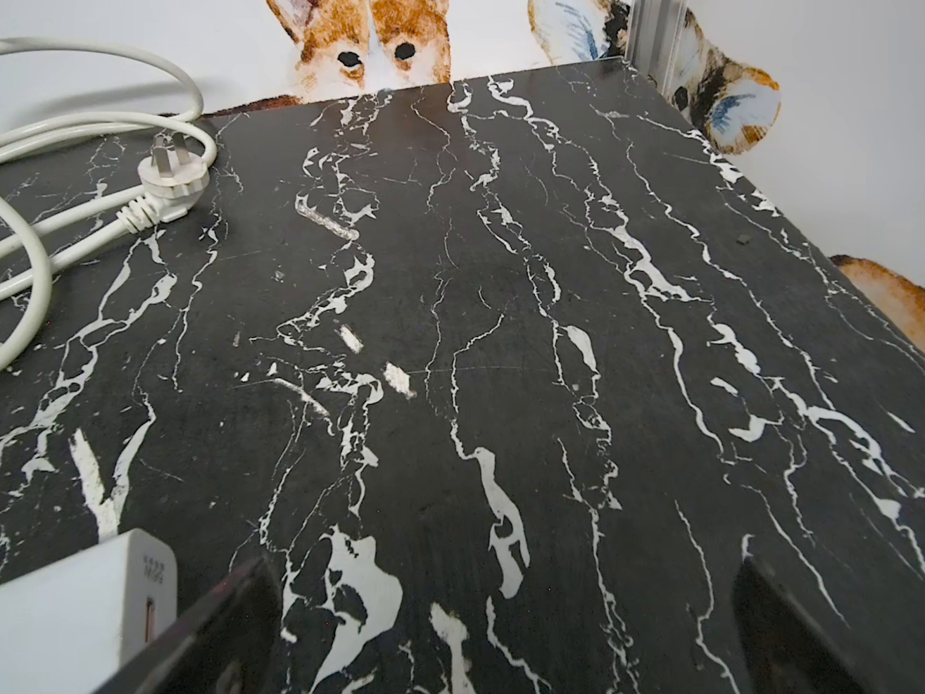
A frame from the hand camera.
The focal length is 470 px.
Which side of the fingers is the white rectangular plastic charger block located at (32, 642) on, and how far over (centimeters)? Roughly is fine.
Left by 13 cm.
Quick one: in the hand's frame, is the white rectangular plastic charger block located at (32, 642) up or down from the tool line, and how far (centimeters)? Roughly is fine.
Down by 5 cm.
